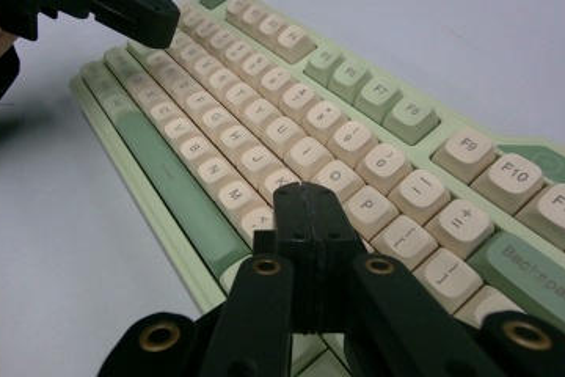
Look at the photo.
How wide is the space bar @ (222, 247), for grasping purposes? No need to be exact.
approx. 2 centimeters
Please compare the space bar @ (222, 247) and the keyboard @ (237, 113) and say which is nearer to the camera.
the space bar
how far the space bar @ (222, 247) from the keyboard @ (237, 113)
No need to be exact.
approx. 8 centimeters
